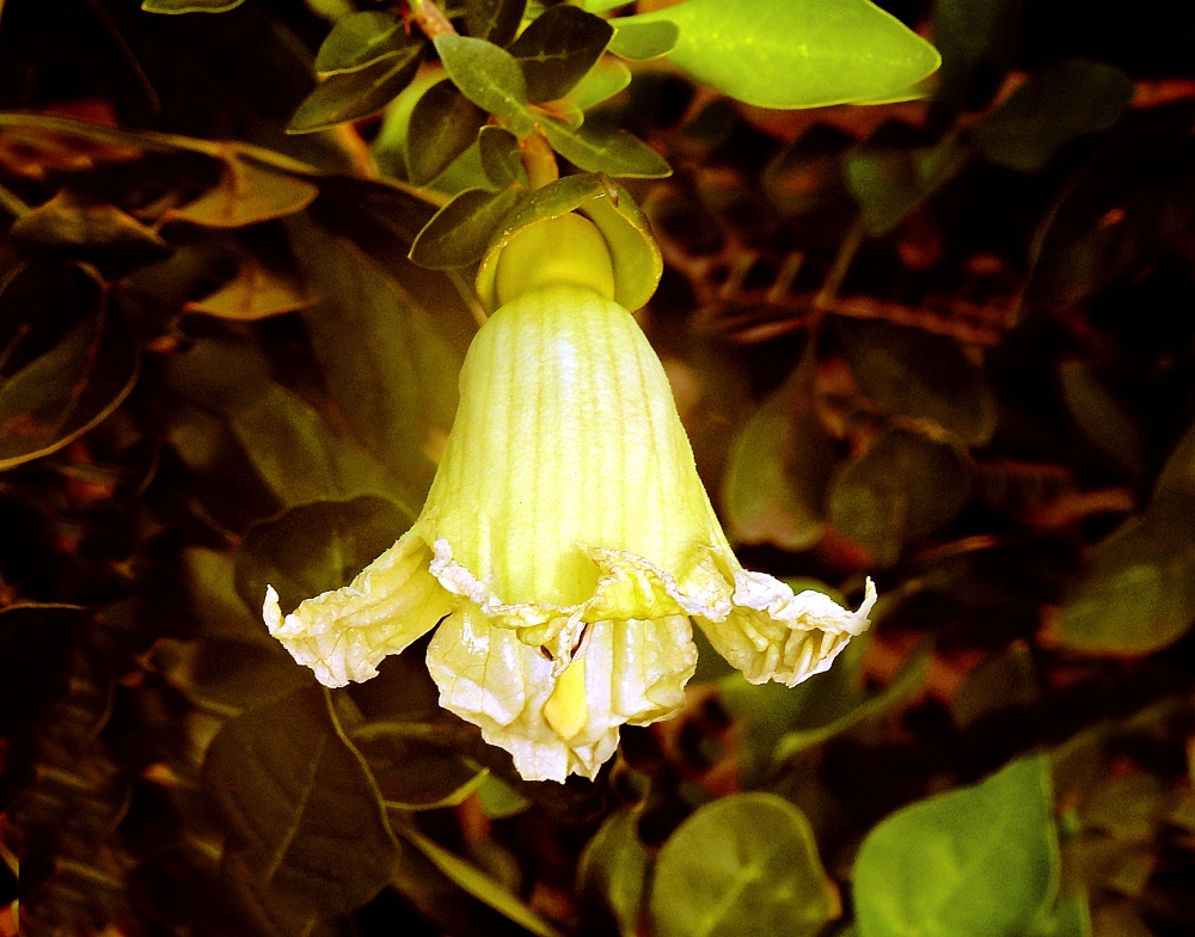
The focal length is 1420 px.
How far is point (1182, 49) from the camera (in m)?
0.201
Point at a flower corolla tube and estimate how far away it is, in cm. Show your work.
Location: (565, 550)
Endpoints: (565, 215), (565, 775)
Size in pixels = 775 - 215 = 560 px
Physical size ≈ 5.9 cm
Depth = focal length * physical size / size in pixels = 1420 * 5.9 / 560 = 15.0 cm
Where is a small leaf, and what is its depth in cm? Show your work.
Location: (301, 803)
Endpoints: (249, 712), (359, 904)
Size in pixels = sqrt((359 - 249)^2 + (904 - 712)^2) = 221 px
Physical size ≈ 2.7 cm
Depth = focal length * physical size / size in pixels = 1420 * 2.7 / 221 = 17.3 cm
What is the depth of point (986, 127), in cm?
20.0
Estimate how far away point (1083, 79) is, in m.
0.193
